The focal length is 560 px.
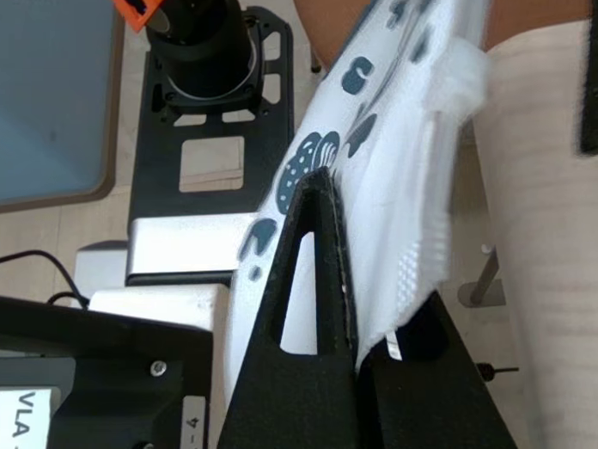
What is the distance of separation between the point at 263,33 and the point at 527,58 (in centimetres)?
29.4

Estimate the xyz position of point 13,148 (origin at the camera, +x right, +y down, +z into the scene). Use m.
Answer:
(-0.527, -0.140, 1.003)

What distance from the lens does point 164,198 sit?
0.504 m

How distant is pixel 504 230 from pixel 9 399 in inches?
15.28

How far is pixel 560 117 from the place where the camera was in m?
0.309

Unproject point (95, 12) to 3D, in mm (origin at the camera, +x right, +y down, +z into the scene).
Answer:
(-438, -456, 1165)

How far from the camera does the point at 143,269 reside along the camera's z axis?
1.565 feet

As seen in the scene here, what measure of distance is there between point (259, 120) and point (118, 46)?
34.68 inches

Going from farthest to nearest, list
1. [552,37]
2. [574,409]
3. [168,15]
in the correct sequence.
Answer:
[168,15] → [552,37] → [574,409]

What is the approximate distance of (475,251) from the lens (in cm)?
103.3

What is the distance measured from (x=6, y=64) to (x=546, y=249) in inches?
36.15

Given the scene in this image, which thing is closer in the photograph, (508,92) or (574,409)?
(574,409)

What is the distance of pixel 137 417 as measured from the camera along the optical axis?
206mm

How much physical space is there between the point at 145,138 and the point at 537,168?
36.2 centimetres

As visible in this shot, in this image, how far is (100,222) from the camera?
120.5cm

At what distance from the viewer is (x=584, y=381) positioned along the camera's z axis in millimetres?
268

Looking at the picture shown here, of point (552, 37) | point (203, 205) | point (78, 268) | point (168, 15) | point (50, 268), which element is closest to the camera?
point (552, 37)

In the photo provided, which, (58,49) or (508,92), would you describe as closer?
(508,92)

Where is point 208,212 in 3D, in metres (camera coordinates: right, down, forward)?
(-0.081, -0.012, 0.491)

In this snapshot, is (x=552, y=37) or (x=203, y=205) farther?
(x=203, y=205)

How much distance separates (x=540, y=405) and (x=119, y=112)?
1170 millimetres

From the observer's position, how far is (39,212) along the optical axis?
1.253 metres

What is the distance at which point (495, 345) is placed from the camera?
3.158ft
